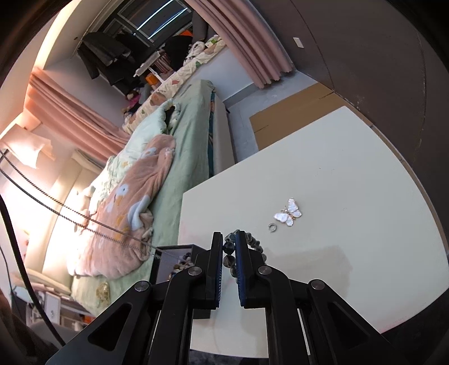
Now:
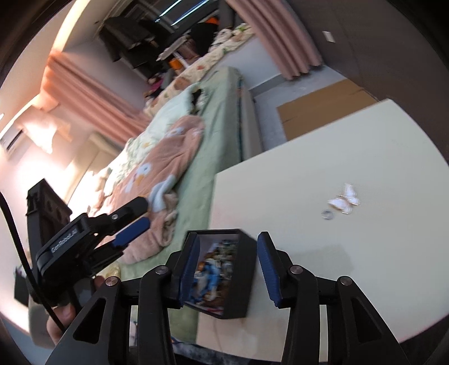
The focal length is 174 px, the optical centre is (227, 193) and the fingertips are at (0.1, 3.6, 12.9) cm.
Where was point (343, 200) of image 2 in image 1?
[286, 214]
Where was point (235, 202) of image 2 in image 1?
[197, 219]
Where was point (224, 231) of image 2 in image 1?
[184, 246]
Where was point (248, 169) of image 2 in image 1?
[211, 188]
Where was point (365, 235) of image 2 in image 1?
[306, 245]
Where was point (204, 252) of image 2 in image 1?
[174, 264]
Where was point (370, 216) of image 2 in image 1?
[311, 227]
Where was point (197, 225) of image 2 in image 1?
[169, 240]
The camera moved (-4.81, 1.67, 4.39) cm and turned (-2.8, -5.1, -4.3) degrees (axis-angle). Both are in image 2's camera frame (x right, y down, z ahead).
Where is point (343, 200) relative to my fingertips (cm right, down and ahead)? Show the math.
Same point in image 1: (286, 214)
Lens distortion: too large to triangulate
Depth: about 19.3 cm
Right of the camera: about 15.4 cm
Down from the camera: about 1.0 cm
Offset = (right, down, depth) - fingertips = (15.4, 1.0, 19.3) - (0.1, 3.6, 12.9) = (15.3, -2.6, 6.4) cm
Between the fingers? no
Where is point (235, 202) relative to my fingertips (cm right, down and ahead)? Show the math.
Same point in image 1: (197, 219)
Lens distortion: small
Without the rotation = (197, 219) rotated by (2.8, 5.1, 4.3) degrees = (211, 208)
Shift in x = 211 - 235 = -24 px
Pixels from centre = 211 - 227 = -16 px
Depth = (focal length * move right - pixels from centre * move ahead) / shift = (174 * (-4.81) - (-16) * 4.39) / (-24) = (-836.94 - (-70.24)) / (-24) = -766.7 / (-24) = 31.9 cm
Right of the camera = (x - centre x) * depth / focal length = (235 - 227) * 31.9 / 174 = 1.5 cm
Down from the camera = (y - centre y) * depth / focal length = (202 - 193) * 31.9 / 174 = 1.6 cm
Offset = (right, down, depth) - fingertips = (1.5, 1.6, 31.9) - (0.1, 3.6, 12.9) = (1.4, -2.0, 19.0) cm
Between the fingers? no
